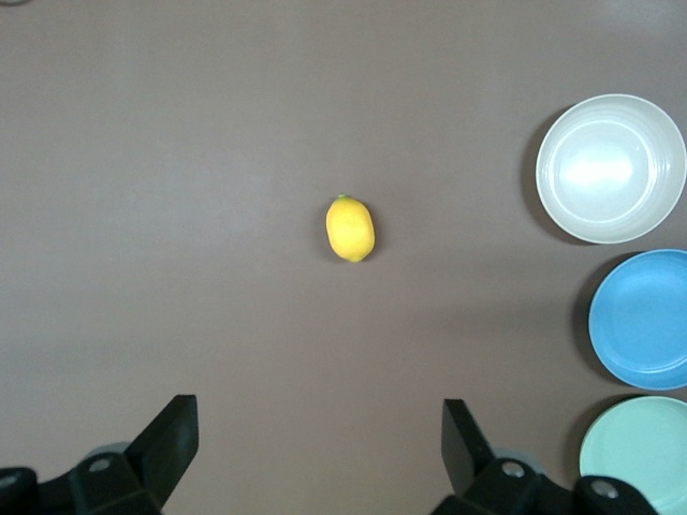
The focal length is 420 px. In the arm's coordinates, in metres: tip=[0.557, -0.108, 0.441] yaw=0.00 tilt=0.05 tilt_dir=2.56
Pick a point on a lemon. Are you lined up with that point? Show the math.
Lemon: at (349, 220)
Spot straight below the gripper: (353, 286)
Offset right in the picture: about -0.001 m
Offset up in the picture: about 0.093 m
Picture right, in the arm's axes = (cos(yaw), sin(yaw)) = (cos(0.00), sin(0.00)) = (1.000, 0.000)
Picture up, in the arm's axes = (-sin(yaw), cos(yaw)) = (0.000, 1.000)
Move = offset right * picture right + offset up * picture up = -0.001 * (1.000, 0.000) + 0.093 * (0.000, 1.000) = (-0.001, 0.093) m
New position = tip + move = (0.557, -0.108) + (-0.001, 0.093) = (0.556, -0.015) m
Distance to move = sqrt((-0.001)^2 + 0.093^2) = 0.093 m
Lined up (within 0.02 m)? 0.093 >= 0.02, so no
